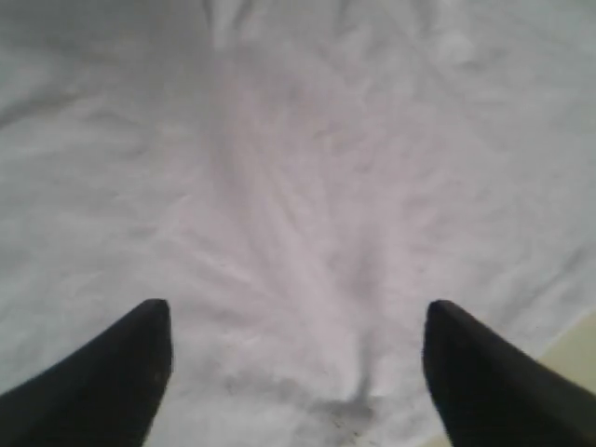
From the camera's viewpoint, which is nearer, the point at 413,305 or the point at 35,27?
the point at 413,305

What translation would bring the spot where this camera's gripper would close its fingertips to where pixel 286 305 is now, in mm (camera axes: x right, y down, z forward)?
(-4, 17, 104)

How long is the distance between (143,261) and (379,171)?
0.424 feet

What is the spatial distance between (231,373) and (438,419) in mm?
97

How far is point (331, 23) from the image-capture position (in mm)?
254

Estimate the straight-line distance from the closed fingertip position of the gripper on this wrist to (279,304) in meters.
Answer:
0.106

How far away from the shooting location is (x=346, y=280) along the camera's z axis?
0.737 ft

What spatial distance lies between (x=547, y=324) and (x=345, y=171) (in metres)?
0.118

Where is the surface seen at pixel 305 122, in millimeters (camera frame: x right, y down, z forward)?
(5, -44, 244)

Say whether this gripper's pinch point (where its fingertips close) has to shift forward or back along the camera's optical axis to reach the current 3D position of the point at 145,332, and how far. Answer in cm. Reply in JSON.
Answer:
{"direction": "back", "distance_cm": 2.0}

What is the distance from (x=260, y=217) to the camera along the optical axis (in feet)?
0.773

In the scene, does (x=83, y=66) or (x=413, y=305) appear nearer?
(x=413, y=305)

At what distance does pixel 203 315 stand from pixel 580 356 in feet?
0.578

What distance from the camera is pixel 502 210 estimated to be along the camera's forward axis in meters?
0.225

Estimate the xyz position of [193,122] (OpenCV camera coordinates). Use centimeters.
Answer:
(-5.6, -4.5, 24.9)

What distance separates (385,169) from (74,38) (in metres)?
0.191

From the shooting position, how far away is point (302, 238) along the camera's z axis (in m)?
0.231

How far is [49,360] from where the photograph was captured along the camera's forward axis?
23.1cm

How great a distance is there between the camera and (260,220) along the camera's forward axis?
0.235 m

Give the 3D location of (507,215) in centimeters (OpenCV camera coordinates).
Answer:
(10.2, 0.5, 22.5)

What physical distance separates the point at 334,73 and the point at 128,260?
14.7cm

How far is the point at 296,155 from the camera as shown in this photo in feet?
0.789

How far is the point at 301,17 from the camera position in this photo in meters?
0.257

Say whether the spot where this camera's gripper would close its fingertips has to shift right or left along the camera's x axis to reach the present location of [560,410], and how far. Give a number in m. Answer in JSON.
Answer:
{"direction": "right", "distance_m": 0.041}
